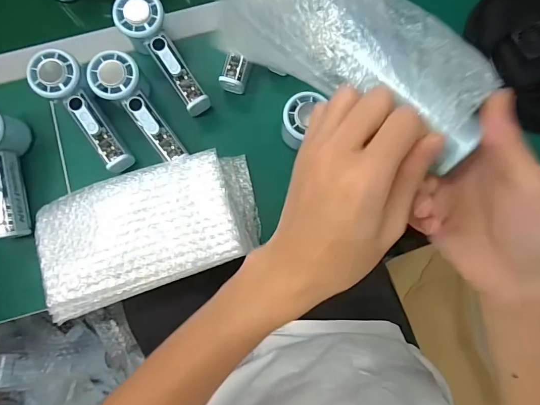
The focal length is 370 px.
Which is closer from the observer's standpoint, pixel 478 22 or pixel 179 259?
pixel 179 259

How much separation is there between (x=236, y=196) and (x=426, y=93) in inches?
10.95

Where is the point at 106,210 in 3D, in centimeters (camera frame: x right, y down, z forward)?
(-18.0, 0.8, 41.2)

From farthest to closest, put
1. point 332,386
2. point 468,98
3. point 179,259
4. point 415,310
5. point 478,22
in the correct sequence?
point 415,310, point 478,22, point 179,259, point 332,386, point 468,98

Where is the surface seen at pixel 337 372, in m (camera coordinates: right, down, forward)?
(0.072, 0.182, 0.398)

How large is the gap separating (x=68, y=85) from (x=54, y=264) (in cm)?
20.3

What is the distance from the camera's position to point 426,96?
0.218 meters

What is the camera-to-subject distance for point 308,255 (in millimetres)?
220

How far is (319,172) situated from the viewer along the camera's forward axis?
0.204 meters

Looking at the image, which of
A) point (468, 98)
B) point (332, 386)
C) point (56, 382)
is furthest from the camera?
point (56, 382)

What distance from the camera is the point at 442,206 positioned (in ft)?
0.868

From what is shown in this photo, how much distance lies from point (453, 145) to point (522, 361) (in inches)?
6.75

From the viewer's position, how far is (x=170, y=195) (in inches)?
16.45

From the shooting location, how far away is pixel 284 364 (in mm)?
435

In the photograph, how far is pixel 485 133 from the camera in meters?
0.214

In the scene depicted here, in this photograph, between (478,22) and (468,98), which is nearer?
(468,98)

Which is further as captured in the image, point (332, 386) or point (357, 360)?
point (357, 360)

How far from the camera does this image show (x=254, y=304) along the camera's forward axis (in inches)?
9.33

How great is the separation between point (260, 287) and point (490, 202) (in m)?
0.157

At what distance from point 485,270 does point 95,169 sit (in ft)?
1.532

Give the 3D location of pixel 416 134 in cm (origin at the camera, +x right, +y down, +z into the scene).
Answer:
(7.8, -3.7, 19.5)

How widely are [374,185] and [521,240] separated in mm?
105

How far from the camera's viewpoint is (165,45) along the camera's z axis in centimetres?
44.1
